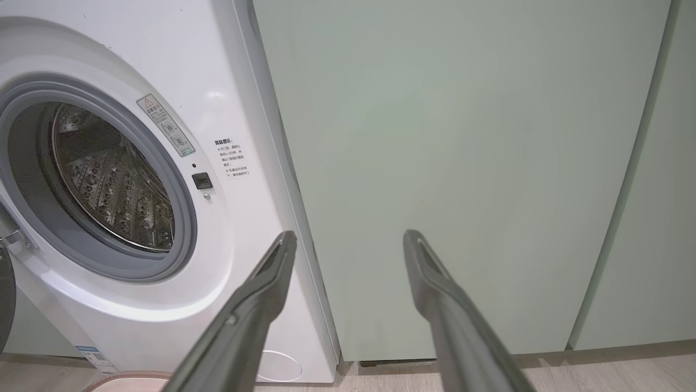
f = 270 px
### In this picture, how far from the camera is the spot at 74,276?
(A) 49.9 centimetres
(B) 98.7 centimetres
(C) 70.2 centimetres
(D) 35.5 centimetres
A

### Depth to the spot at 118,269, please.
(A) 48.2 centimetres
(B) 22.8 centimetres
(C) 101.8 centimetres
A

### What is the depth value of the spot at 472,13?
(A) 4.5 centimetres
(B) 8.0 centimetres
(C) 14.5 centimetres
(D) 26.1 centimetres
D

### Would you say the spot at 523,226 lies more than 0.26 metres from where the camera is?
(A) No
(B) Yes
B

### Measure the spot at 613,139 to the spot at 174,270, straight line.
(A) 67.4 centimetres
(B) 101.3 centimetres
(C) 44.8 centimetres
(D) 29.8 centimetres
A

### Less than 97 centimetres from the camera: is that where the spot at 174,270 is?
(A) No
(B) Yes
B

